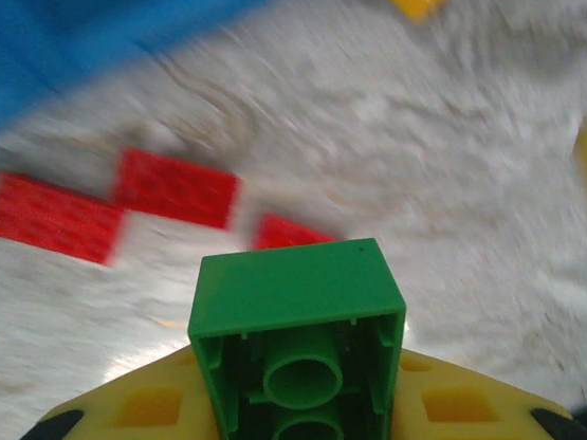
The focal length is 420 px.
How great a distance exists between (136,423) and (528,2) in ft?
1.127

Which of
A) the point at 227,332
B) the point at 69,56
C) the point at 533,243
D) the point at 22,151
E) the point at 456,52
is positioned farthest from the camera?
the point at 533,243

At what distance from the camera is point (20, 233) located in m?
0.213

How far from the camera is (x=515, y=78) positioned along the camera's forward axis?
11.49 inches

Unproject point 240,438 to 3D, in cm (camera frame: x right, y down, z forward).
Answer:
(-0.7, 3.0, 5.7)

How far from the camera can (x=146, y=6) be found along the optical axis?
0.177 meters

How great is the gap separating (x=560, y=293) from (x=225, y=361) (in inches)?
13.98

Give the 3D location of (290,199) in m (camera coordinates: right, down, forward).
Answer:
(-0.002, -0.013, 0.266)

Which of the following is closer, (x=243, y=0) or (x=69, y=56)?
(x=69, y=56)

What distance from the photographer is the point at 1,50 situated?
15.5cm

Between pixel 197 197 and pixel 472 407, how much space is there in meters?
0.189

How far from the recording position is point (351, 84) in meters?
0.262

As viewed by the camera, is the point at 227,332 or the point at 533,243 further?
the point at 533,243

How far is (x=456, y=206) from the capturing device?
0.298 metres

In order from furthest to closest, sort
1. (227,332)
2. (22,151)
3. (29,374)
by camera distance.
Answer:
(29,374), (22,151), (227,332)

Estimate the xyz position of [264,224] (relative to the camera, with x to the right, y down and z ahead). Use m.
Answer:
(-0.017, 0.003, 0.253)

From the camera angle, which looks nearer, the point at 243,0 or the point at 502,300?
the point at 243,0

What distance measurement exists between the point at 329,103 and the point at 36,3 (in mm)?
159

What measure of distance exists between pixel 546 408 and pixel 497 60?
28.5 centimetres

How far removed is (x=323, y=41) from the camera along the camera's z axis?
0.253 meters

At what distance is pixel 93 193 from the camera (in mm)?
235

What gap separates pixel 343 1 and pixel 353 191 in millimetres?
119

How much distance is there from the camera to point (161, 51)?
0.759ft
